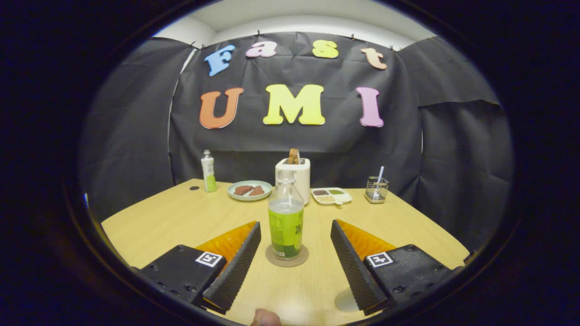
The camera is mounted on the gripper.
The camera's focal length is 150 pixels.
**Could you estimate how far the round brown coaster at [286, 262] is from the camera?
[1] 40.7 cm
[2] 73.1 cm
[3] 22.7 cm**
[3] 22.7 cm

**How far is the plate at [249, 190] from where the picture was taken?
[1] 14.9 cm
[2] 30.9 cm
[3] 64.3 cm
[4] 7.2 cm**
[3] 64.3 cm

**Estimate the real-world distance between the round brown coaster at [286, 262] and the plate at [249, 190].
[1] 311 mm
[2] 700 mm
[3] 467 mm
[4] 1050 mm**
[3] 467 mm

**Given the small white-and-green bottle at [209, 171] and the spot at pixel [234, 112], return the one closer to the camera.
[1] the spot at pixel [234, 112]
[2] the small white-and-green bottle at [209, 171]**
[2] the small white-and-green bottle at [209, 171]

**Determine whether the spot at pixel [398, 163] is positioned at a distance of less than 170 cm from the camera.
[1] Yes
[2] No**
[1] Yes

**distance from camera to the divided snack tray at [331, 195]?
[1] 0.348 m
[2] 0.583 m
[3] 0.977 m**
[2] 0.583 m

